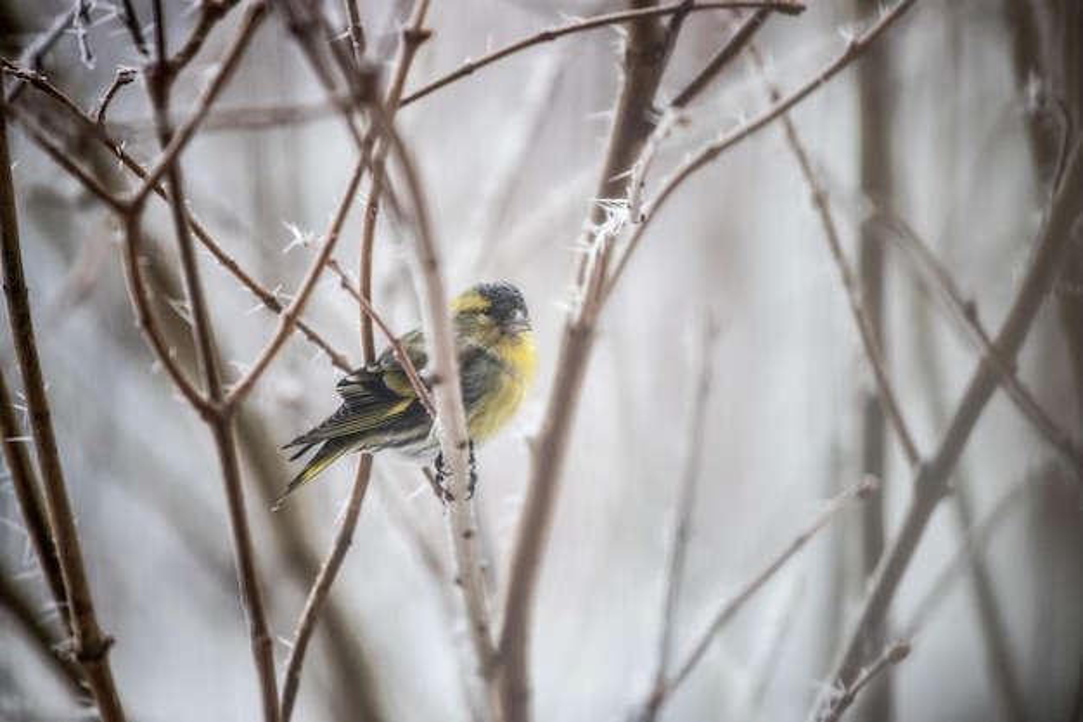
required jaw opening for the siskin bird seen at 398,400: 4.5cm
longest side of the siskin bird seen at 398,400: 11.3cm
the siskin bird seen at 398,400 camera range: 48.3cm
